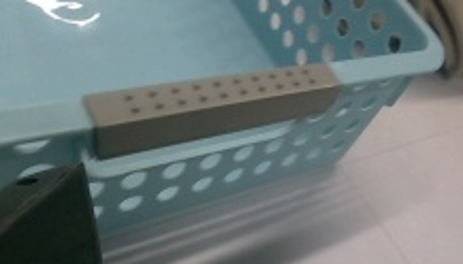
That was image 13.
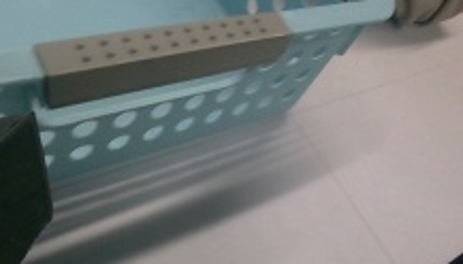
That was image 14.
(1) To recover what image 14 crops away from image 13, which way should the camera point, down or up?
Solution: up
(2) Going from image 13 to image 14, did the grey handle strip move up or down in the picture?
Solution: up
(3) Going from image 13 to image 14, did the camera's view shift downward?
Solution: yes
